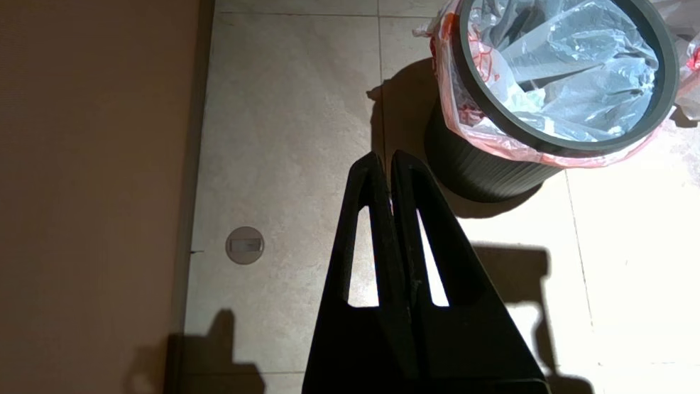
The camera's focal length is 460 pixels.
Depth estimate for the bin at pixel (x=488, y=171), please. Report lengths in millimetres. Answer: Around 623 mm
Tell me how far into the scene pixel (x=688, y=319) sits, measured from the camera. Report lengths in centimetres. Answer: Around 70.8 cm
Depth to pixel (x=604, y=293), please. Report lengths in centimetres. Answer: Around 71.2 cm
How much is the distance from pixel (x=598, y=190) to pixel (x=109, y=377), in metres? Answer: Around 0.735 m
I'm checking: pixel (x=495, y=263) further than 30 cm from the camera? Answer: Yes
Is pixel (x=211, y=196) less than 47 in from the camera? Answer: Yes
